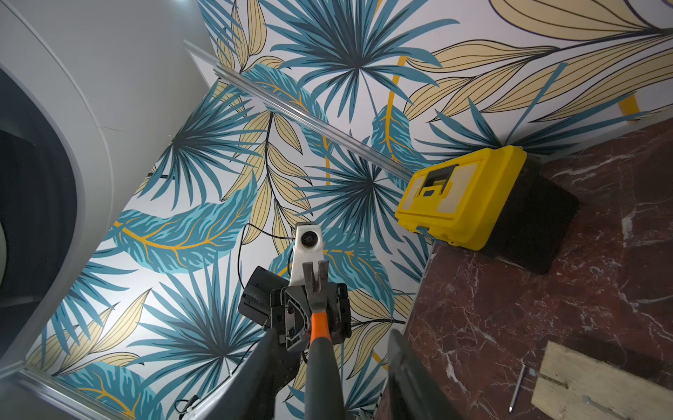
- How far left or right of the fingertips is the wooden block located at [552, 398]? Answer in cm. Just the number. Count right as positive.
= +27.0
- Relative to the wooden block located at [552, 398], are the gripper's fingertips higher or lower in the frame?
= higher
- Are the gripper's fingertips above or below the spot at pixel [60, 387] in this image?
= above
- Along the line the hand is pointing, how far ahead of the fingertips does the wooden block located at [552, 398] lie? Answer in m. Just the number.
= 0.100
